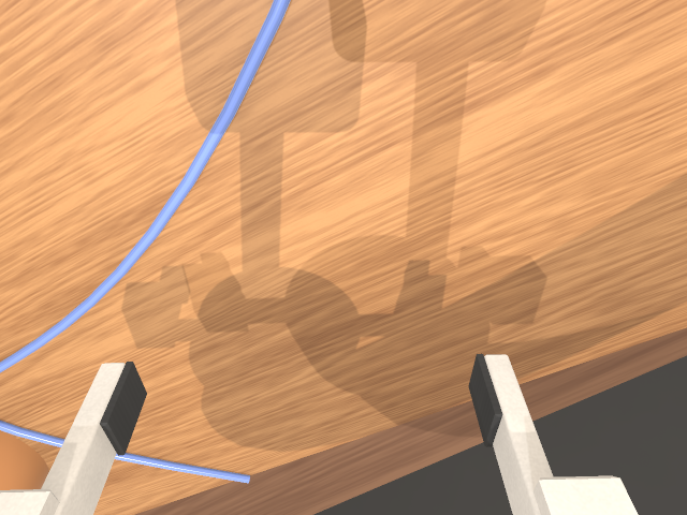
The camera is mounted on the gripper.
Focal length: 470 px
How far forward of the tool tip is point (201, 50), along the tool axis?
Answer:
7.7 centimeters.
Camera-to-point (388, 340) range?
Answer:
23.3 centimeters.
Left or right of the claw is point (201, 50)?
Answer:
Left.
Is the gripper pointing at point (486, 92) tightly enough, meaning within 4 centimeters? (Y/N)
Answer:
N.
